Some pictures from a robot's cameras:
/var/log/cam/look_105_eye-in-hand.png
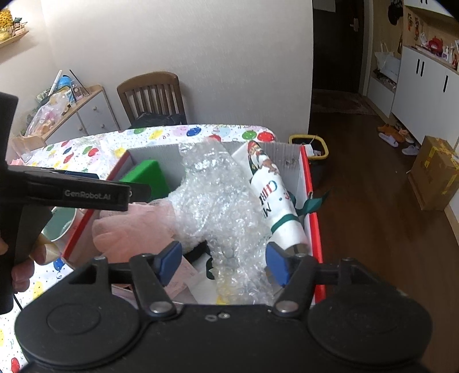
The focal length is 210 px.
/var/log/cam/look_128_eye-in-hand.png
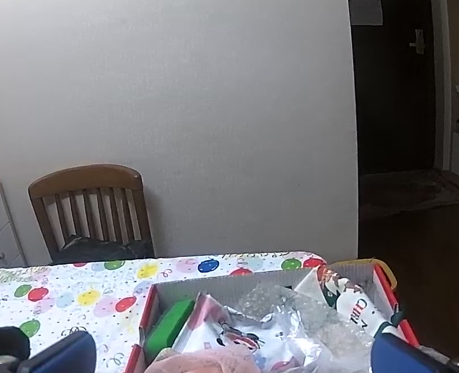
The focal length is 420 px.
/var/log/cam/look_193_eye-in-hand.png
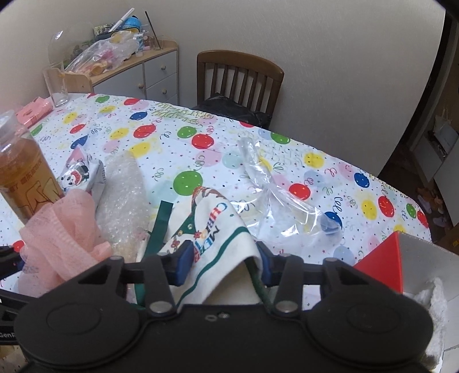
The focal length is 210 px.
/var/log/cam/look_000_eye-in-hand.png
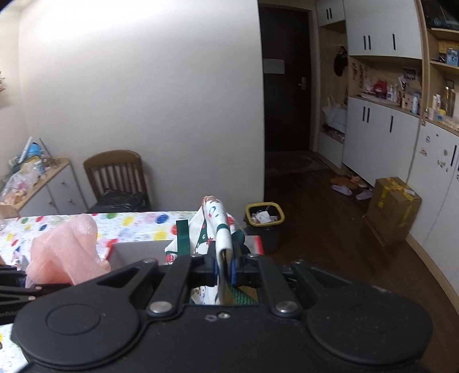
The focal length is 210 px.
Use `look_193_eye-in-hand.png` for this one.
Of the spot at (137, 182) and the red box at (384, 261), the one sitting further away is the spot at (137, 182).
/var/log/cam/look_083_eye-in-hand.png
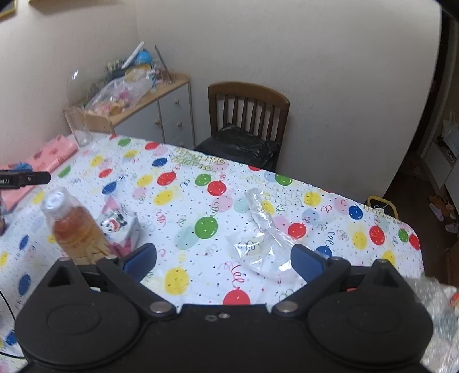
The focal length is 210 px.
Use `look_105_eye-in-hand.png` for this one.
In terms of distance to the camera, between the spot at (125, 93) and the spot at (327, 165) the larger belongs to the spot at (327, 165).
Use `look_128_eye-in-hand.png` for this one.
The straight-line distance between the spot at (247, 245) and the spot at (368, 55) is 192.9 cm.
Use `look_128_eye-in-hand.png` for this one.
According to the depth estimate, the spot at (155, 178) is 142.9 cm from the camera.
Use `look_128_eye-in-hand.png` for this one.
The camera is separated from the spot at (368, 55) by 277.5 cm.
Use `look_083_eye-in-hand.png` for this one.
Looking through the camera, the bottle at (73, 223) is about 21.0 cm away.
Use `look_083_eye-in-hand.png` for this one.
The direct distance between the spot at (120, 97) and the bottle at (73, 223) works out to 71.5 cm.
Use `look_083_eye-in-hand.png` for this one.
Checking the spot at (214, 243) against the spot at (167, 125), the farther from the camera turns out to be the spot at (167, 125).
